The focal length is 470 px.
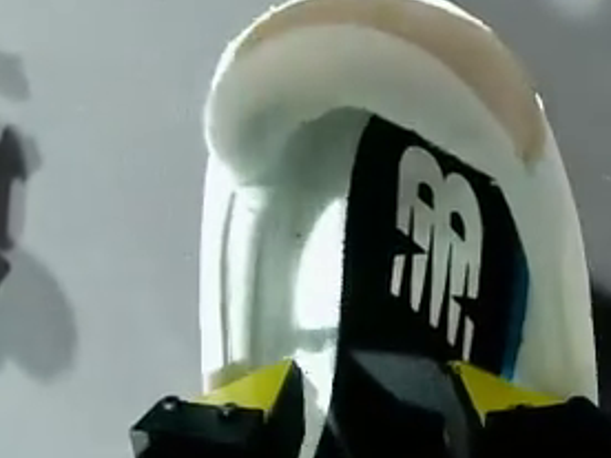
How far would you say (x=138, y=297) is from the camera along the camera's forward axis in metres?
0.203

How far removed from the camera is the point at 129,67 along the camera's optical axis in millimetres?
187

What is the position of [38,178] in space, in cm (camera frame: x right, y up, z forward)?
(-13.6, 2.2, 20.8)

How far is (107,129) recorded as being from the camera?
19.4 cm

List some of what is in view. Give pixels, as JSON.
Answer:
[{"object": "black insole", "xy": [421, 233]}]

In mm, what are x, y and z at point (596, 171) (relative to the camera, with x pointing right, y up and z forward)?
(107, 21, 149)

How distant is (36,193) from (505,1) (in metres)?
0.230

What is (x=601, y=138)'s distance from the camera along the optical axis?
0.481 ft

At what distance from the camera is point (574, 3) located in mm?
140

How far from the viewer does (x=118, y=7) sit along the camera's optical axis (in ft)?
0.603

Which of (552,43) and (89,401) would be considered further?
(89,401)

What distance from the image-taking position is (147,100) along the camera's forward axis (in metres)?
0.187

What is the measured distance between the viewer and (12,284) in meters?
0.225

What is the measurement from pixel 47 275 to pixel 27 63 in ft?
0.352

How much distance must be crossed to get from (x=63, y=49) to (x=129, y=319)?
13.1 cm

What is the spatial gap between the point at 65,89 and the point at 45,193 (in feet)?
0.167

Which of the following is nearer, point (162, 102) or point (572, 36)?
point (572, 36)

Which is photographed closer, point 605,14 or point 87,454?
point 605,14
